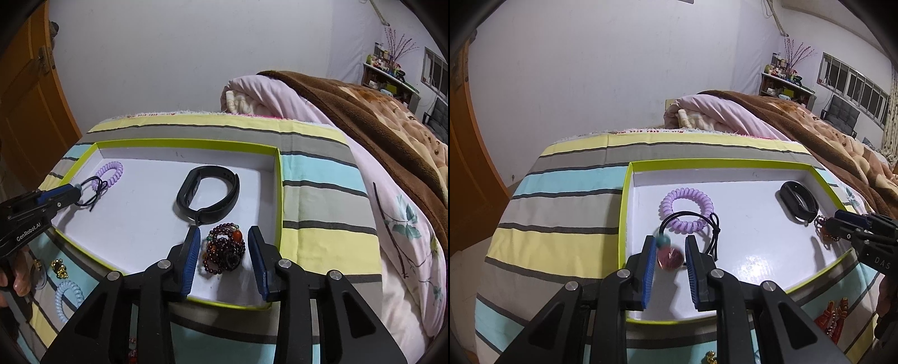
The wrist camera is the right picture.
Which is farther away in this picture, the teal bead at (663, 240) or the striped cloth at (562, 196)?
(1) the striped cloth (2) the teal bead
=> 1
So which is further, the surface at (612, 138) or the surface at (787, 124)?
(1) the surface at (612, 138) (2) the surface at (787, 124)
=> 2
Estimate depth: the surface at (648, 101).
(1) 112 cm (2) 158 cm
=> 1
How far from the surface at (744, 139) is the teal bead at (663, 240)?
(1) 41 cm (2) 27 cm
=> 2
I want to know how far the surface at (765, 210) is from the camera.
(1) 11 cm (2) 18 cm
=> 2
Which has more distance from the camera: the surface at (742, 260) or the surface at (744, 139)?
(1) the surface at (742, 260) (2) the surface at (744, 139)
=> 2
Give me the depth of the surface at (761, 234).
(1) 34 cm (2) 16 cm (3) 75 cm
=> 2
